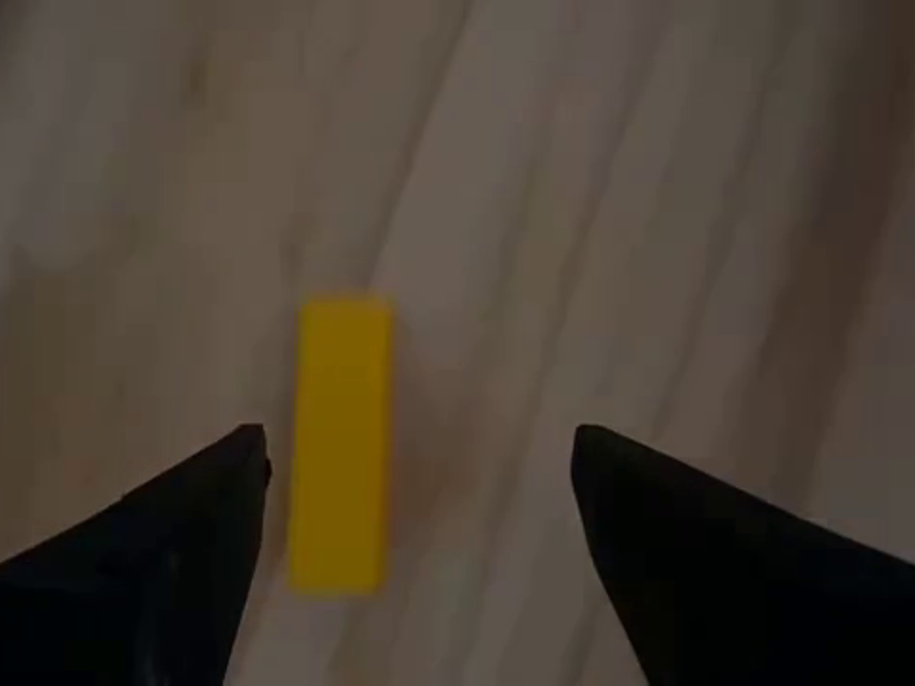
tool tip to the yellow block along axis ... 0.043 metres
